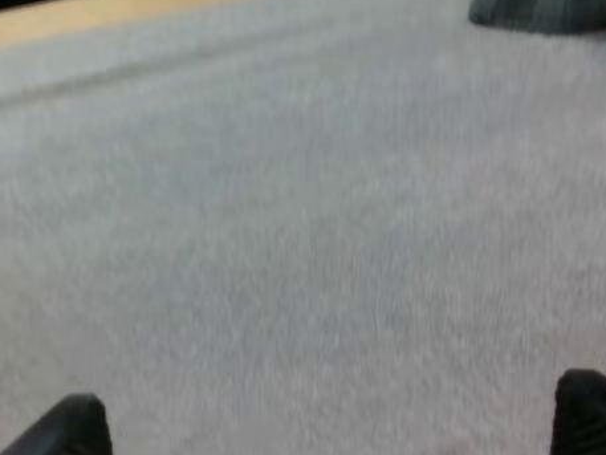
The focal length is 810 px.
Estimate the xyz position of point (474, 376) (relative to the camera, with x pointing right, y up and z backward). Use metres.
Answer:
(0.058, -0.050, -0.274)

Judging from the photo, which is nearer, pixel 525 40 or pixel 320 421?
pixel 320 421

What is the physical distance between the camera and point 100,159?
0.353 meters

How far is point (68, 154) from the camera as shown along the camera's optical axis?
0.357 metres

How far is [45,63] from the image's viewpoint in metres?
0.395

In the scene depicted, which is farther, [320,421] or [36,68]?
[36,68]

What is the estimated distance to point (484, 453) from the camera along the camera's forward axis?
0.258m

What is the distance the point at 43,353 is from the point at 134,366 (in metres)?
0.036

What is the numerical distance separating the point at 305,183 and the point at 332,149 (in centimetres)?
2.1

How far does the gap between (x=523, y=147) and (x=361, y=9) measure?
0.373ft

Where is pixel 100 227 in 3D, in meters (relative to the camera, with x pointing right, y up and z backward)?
(-0.083, 0.000, -0.331)

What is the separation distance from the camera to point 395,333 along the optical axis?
0.287m

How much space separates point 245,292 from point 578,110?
0.524 ft

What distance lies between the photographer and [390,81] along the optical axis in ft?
1.192

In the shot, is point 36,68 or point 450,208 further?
point 36,68

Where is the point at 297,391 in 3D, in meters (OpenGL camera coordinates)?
(-0.002, -0.057, -0.277)

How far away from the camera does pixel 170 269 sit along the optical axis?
31.4cm

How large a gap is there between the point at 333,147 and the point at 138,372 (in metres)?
0.125

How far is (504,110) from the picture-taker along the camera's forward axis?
0.346 metres

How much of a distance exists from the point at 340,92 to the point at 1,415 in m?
0.193

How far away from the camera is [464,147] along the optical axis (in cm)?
33.5
